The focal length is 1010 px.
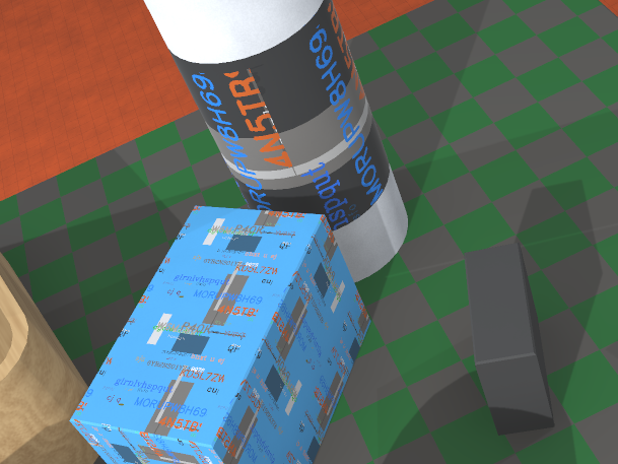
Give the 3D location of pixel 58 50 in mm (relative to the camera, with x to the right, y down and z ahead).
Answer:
(-536, -389, 2199)

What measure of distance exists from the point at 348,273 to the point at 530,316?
0.100 m

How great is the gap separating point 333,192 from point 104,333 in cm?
16.3

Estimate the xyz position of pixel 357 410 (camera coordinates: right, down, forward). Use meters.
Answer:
(0.023, 0.083, 0.470)

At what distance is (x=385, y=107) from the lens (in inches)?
24.26

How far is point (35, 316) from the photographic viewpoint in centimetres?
52.3

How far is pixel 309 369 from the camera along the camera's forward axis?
0.447 metres

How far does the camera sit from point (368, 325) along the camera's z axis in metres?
0.501

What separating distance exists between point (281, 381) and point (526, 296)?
108mm

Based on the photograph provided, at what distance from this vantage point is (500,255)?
17.07 inches

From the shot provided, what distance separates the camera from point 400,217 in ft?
1.733

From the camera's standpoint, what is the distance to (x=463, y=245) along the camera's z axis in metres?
0.519

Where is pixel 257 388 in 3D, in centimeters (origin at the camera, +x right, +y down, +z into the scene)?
(-2.1, 6.3, 40.8)

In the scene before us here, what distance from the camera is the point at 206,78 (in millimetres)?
438

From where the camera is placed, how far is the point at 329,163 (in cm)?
47.2

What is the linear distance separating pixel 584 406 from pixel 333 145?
6.37 inches
